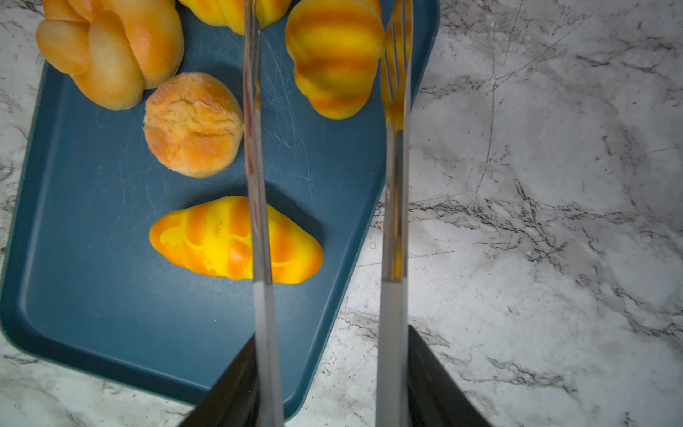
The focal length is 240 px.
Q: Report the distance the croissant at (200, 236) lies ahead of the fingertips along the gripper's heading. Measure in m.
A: Looks like 0.08 m.
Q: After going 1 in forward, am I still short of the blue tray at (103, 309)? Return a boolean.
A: True
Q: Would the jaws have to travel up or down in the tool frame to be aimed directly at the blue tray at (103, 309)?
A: You'd move down.
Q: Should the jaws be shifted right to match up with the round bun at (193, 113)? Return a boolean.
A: False
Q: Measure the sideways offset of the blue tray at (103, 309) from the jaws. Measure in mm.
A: 203 mm left, approximately.
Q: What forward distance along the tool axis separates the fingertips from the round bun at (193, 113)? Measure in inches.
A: Roughly 4 in.
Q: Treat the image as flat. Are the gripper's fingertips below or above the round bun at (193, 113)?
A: The gripper's fingertips appear below the round bun at (193, 113) in the image.
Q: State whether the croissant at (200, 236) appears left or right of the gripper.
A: Left, as far as I can tell.
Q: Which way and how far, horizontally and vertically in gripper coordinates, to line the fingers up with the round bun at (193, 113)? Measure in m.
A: Go 0.09 m left and 0.07 m up.
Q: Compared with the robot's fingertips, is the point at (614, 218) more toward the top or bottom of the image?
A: The point at (614, 218) is nearer the top of the image than the robot's fingertips.
